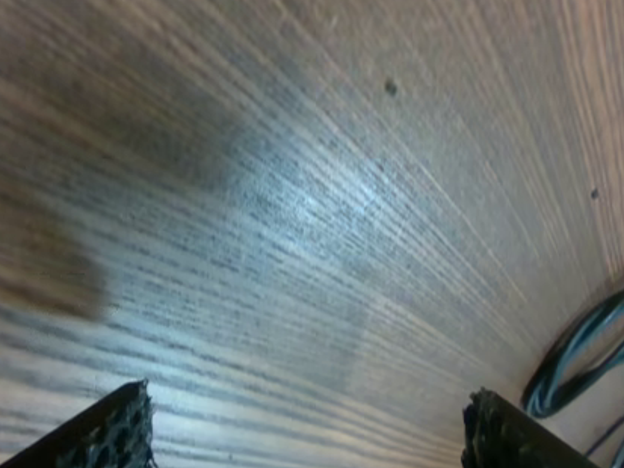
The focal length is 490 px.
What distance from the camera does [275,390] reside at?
147 mm

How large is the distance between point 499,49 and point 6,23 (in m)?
0.10

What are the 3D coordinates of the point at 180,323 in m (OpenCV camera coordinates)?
(-0.030, 0.020, 0.111)

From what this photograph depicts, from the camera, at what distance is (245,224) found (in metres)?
0.10

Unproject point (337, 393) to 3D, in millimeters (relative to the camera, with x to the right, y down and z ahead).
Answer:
(9, 55, 169)

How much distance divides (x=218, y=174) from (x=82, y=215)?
0.03m

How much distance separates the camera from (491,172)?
0.15 metres

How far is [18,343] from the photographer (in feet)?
0.30

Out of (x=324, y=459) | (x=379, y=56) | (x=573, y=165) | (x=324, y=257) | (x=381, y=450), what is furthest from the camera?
(x=381, y=450)

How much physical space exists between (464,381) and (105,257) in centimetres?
18.8

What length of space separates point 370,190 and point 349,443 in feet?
0.40

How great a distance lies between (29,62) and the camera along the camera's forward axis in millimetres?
69

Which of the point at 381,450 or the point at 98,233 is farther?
the point at 381,450

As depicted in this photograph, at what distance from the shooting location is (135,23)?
2.87 inches

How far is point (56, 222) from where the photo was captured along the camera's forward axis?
0.08 meters

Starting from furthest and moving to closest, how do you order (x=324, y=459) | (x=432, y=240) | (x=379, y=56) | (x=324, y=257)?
(x=324, y=459) → (x=432, y=240) → (x=324, y=257) → (x=379, y=56)

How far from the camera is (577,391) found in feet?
1.10

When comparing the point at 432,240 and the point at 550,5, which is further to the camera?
the point at 432,240

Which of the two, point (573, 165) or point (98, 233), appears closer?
point (98, 233)

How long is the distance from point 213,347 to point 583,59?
0.13 metres

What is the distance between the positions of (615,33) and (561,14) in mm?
30

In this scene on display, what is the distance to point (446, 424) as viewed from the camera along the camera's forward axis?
0.25 meters

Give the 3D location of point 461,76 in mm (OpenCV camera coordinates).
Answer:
(35, -37, 116)
